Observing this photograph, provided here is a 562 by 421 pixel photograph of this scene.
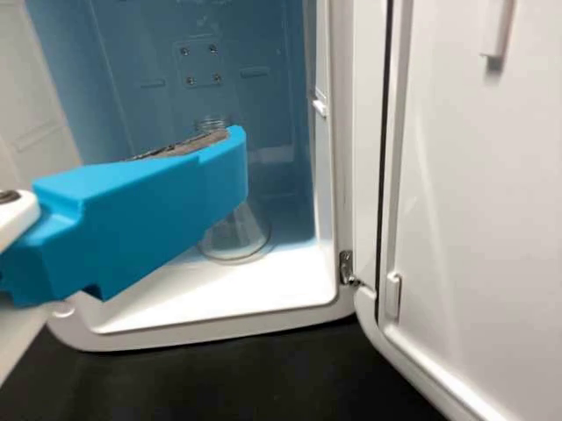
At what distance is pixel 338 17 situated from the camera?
230mm

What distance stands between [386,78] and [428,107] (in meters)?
0.030

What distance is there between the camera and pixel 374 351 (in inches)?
12.50

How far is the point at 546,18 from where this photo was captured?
5.57 inches

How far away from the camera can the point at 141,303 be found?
0.352m

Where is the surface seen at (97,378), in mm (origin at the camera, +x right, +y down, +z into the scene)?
(-151, 140, 323)

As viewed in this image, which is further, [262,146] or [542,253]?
[262,146]

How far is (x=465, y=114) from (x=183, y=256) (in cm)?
30.8

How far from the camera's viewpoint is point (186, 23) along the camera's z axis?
0.396 metres

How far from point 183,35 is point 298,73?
126 millimetres

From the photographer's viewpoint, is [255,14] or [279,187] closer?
[255,14]

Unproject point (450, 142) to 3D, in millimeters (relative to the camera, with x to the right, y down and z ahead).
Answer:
(87, -35, 194)

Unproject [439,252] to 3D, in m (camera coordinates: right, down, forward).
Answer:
(0.094, 0.024, 0.222)

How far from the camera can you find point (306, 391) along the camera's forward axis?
293 mm

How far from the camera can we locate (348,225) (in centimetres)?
29.2

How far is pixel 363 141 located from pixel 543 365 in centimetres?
15.1

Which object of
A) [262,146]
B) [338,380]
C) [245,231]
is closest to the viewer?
[338,380]

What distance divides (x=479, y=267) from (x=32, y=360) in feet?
1.217

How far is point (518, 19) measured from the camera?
150mm

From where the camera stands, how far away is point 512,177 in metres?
0.171

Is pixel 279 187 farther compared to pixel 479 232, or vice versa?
pixel 279 187

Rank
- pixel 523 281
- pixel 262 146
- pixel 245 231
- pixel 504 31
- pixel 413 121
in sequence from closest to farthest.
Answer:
1. pixel 504 31
2. pixel 523 281
3. pixel 413 121
4. pixel 245 231
5. pixel 262 146

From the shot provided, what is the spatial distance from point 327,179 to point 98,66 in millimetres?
276
